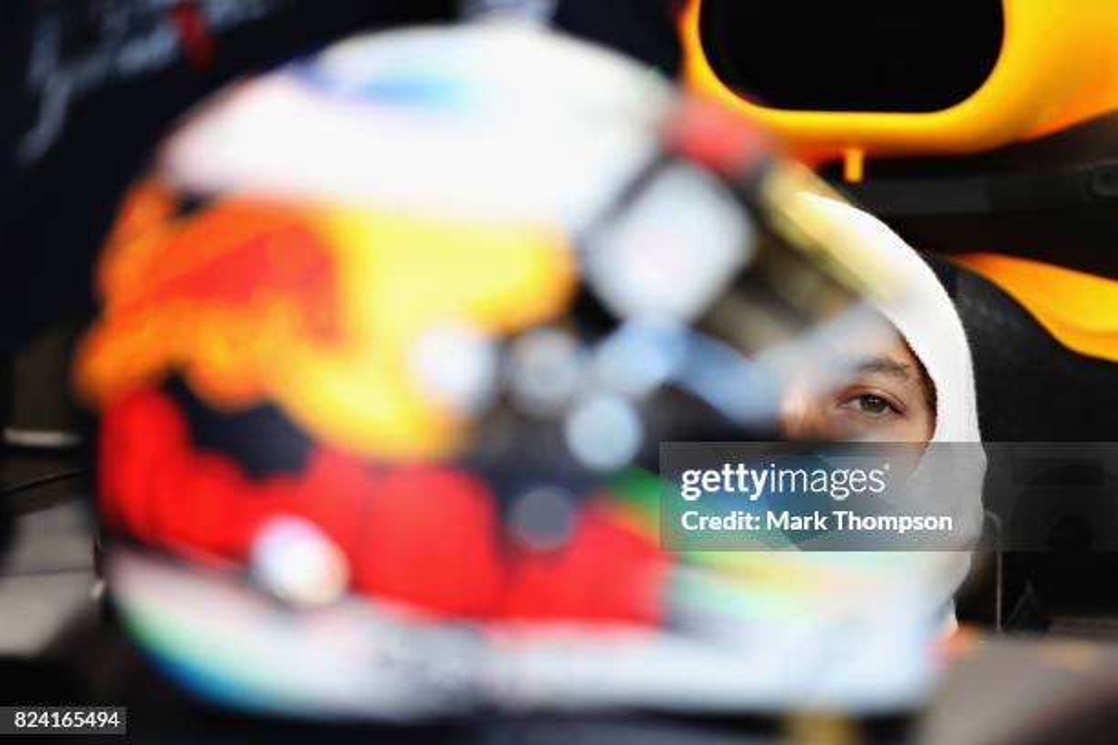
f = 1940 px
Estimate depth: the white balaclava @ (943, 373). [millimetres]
Close to 961 millimetres.

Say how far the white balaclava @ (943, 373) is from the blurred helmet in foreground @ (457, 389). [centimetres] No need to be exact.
Close to 26 centimetres.

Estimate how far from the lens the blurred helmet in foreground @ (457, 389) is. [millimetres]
Depth: 851 millimetres.

